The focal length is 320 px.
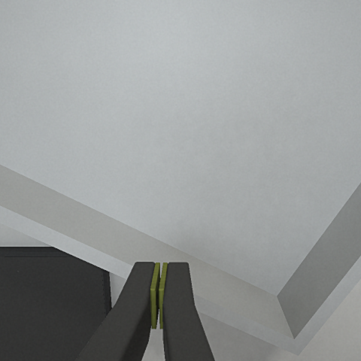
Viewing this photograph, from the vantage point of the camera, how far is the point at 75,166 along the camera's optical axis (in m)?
0.154

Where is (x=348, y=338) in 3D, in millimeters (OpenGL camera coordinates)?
(100, -94, -186)

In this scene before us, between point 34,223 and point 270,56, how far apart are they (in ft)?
0.393

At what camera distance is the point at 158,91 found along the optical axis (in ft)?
0.468

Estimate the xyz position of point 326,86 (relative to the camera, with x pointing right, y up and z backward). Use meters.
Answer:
(0.065, 0.042, -0.140)

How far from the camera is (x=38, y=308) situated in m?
0.173

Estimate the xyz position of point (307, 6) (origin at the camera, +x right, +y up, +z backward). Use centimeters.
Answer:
(5.3, 7.2, -13.1)

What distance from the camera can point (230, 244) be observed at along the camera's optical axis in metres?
0.165

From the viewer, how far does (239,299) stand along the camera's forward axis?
152 mm

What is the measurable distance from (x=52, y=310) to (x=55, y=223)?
0.066 metres

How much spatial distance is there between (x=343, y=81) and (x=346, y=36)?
1.8 centimetres

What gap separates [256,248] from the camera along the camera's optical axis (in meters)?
0.165

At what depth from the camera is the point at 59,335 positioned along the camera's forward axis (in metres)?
0.178

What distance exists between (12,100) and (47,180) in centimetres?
3.9

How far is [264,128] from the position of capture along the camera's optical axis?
146 millimetres

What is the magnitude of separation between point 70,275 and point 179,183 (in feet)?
0.240

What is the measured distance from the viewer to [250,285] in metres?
0.171
